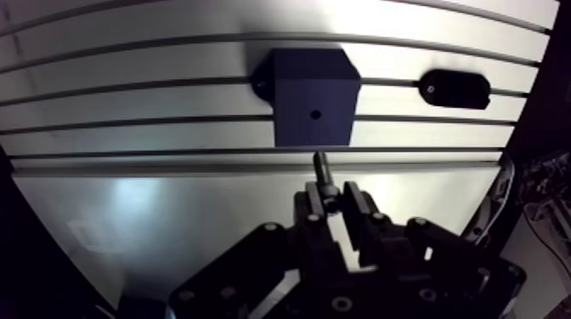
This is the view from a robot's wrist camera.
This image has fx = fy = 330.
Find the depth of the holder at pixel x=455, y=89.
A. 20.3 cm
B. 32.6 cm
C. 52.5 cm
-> B
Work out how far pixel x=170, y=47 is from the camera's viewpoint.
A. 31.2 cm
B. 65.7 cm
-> A
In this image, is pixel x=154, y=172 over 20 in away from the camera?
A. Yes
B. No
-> B
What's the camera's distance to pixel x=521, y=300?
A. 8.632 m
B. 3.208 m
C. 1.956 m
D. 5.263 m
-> C
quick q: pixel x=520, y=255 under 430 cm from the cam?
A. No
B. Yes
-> B
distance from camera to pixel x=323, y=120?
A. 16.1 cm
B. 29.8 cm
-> B
